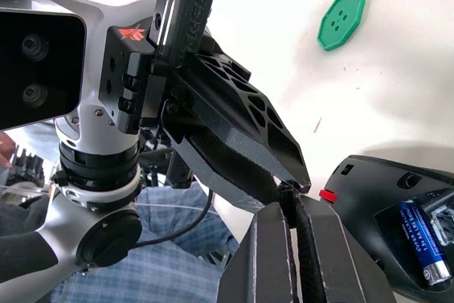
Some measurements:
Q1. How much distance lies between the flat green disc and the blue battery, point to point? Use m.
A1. 0.195

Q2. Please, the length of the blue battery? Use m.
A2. 0.037

